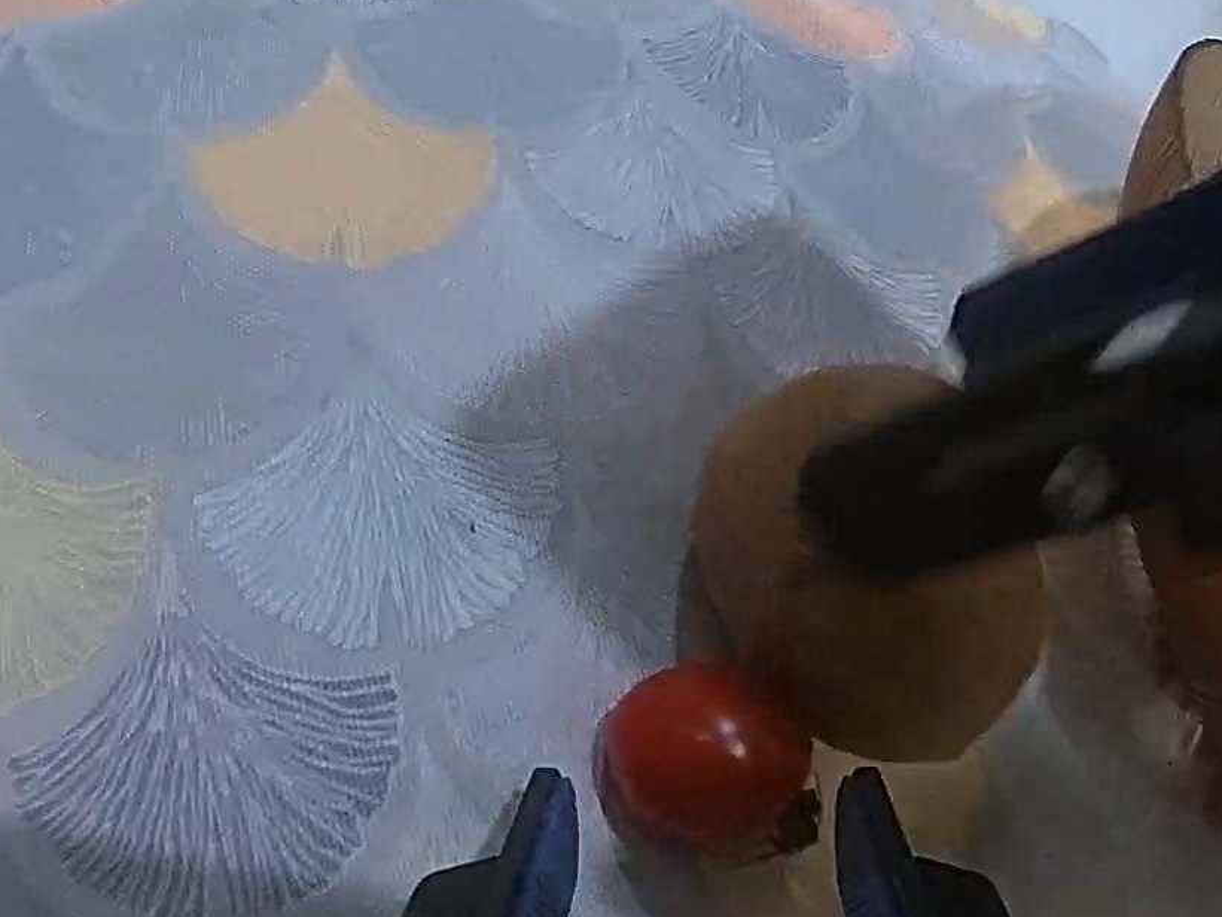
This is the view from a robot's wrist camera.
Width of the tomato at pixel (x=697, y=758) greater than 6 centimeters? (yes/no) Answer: no
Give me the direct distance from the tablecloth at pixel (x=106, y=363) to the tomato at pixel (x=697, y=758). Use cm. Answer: 10.6 centimeters
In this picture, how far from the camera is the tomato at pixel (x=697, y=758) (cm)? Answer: 11.8 centimeters
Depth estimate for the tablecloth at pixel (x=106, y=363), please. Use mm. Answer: 117 millimeters
